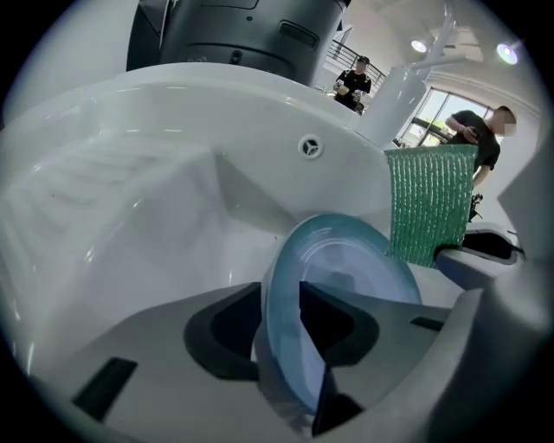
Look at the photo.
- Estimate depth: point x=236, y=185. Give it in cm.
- Along the camera's viewing axis, point x=236, y=185 is 15.2 centimetres out.
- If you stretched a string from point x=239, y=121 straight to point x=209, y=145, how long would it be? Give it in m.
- distance from point x=239, y=121 to point x=209, y=145 is roughly 0.040 metres
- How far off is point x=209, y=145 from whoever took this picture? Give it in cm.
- Point x=209, y=145 has a depth from the camera of 11.8 centimetres.
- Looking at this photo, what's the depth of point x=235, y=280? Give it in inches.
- The depth of point x=235, y=280 is 5.2 inches.
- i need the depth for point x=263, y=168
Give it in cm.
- In camera coordinates, point x=263, y=168 has a depth of 14.5 centimetres.
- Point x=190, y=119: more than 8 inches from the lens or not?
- no
